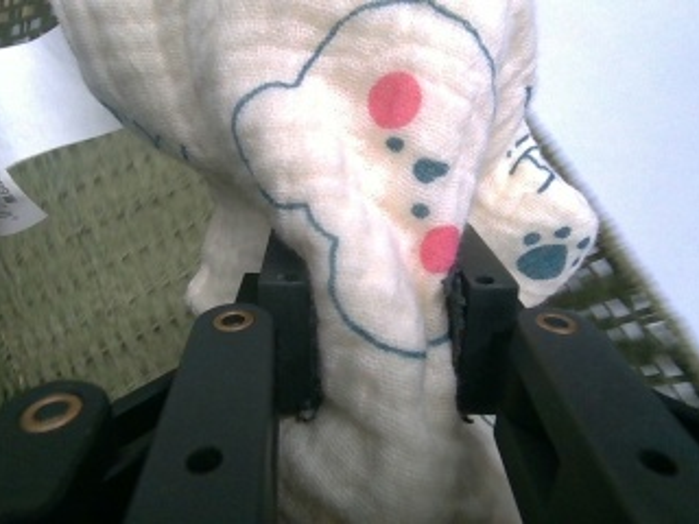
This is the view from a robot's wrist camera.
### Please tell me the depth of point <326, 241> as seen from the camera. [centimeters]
8.1

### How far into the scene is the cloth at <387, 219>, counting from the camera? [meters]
0.088

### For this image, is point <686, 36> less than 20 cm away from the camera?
No.

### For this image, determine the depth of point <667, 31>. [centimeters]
37.8

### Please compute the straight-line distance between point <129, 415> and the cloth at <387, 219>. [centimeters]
5.3

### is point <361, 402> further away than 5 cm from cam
Yes.

